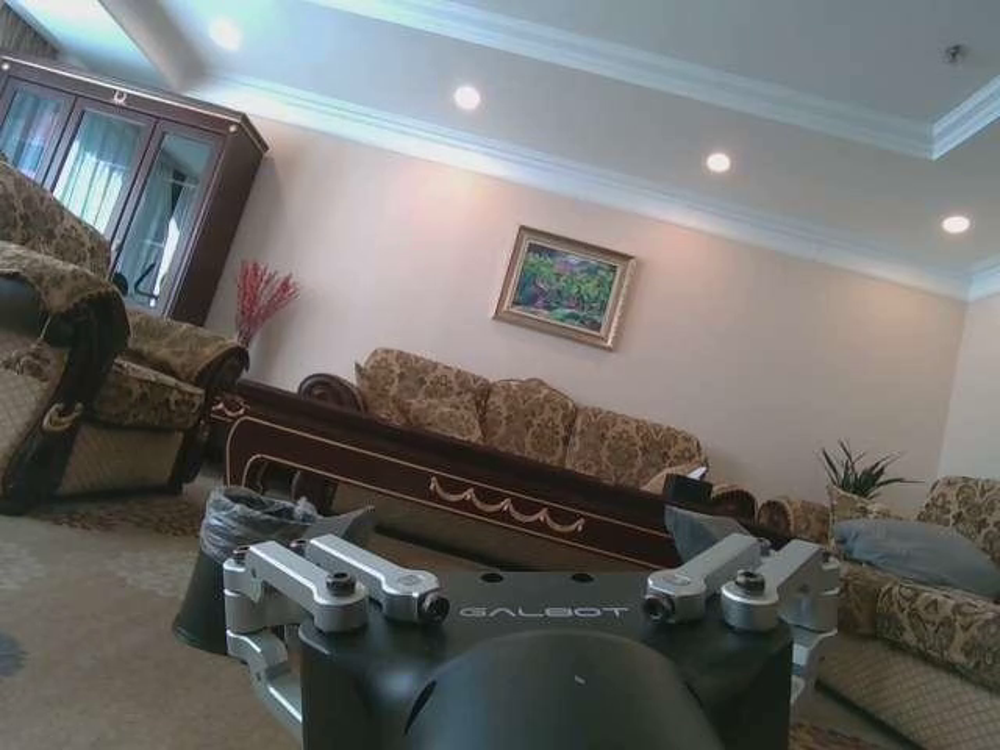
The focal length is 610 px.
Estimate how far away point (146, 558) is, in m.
1.53
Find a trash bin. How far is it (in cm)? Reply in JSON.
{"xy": [241, 516], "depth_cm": 114.4}
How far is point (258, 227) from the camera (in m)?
4.00
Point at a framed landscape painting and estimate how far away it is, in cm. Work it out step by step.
Position in the image: (564, 285)
Opposite edges: (507, 272), (622, 303)
Size in the image = sqrt((622 - 507)^2 + (303 - 272)^2) = 119 px
Physical size: about 76.3 cm
Depth = focal length * physical size / size in the image = 610 * 76.3 / 119 = 391.1 cm
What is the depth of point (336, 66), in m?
3.68
